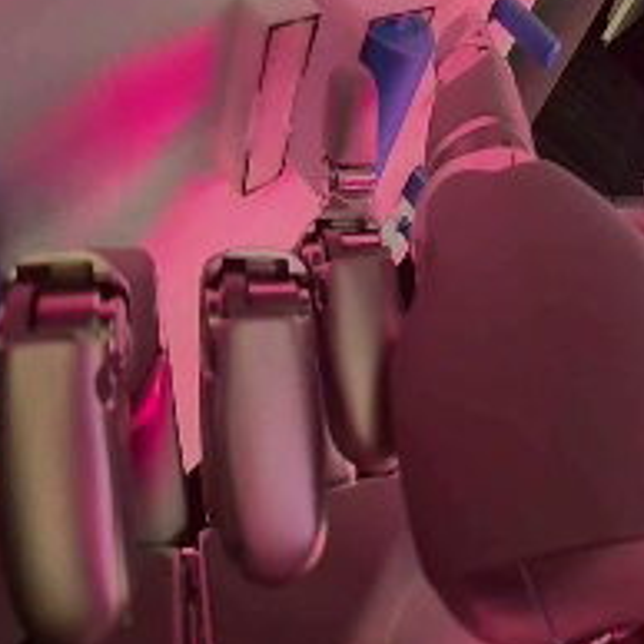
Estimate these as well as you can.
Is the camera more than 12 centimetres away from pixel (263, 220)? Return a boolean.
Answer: true
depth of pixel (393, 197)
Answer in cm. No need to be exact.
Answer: 29
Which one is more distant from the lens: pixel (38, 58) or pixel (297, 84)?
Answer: pixel (297, 84)
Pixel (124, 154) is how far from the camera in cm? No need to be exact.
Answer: 11
